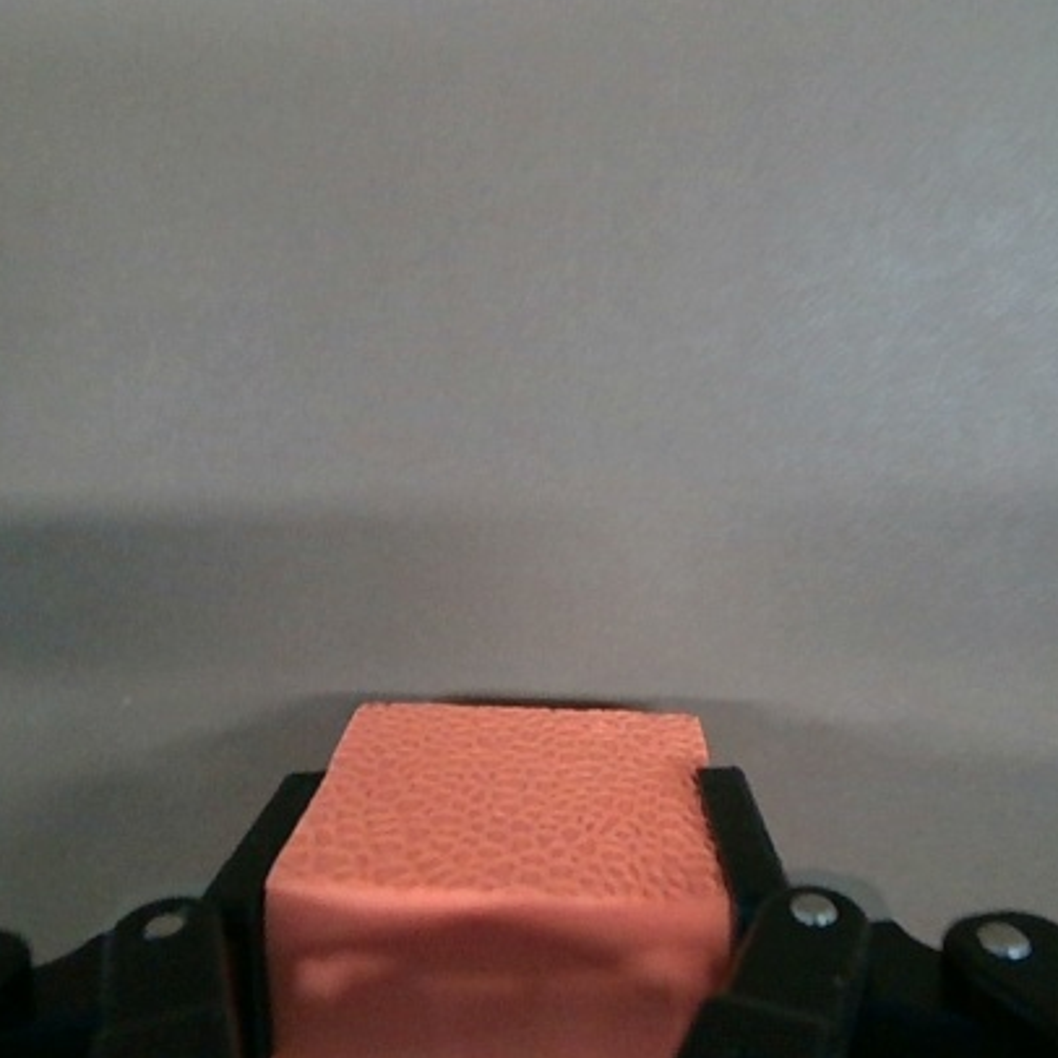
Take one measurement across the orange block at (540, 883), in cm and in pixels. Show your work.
True size ≈ 5.6 cm
Edges: (267, 883), (723, 883)
Apparent size = 723 - 267 = 456 px
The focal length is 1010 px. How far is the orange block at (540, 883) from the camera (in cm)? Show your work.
Distance = focal length × true size / apparent size = 1010 × 5.6 / 456 = 12.4 cm
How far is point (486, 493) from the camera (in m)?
0.199
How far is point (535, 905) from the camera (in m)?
0.123
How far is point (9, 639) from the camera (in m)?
0.200
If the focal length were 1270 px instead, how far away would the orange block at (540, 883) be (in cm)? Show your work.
Distance = focal length × true size / apparent size = 1270 × 5.6 / 456 = 15.6 cm
